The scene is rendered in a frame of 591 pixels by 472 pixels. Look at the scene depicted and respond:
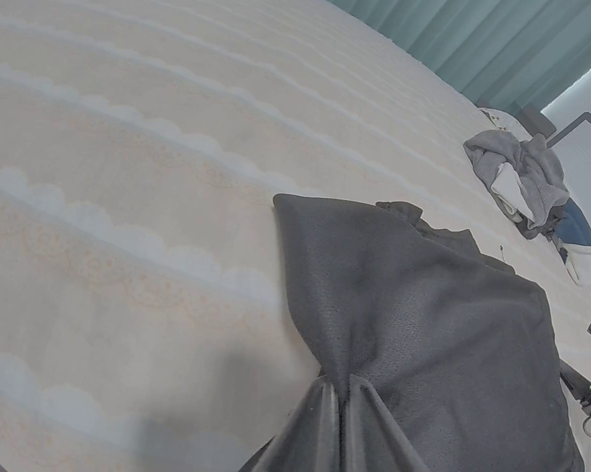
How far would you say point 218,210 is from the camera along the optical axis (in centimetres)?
14.3

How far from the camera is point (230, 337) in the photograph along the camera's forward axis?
0.110 metres

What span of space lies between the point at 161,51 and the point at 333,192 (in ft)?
0.685

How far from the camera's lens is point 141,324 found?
0.323 feet

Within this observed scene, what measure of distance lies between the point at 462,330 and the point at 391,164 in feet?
0.584

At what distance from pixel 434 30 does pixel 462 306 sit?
1575 mm

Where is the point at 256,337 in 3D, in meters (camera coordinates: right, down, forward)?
(-0.019, 0.046, 0.115)

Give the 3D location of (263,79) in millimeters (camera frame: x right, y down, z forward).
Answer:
(-36, -155, 239)

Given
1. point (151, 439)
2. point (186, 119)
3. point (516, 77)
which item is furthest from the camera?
point (516, 77)

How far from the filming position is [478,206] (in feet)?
1.017

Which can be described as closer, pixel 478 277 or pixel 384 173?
pixel 478 277

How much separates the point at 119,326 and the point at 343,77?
38.6 cm

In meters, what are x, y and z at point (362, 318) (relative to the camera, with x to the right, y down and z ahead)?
(0.033, 0.041, 0.122)

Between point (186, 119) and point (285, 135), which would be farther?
point (285, 135)

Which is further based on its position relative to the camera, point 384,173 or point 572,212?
point 572,212

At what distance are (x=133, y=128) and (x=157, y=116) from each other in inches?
0.79

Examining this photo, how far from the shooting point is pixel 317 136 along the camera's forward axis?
8.74 inches

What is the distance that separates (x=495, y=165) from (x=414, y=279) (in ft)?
1.297

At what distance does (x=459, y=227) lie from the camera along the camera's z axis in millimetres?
250

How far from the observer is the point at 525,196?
330 millimetres

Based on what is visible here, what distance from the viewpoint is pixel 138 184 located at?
0.131 meters

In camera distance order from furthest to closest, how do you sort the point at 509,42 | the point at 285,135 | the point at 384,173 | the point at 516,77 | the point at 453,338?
the point at 516,77 → the point at 509,42 → the point at 384,173 → the point at 285,135 → the point at 453,338

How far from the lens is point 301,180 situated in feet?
0.600
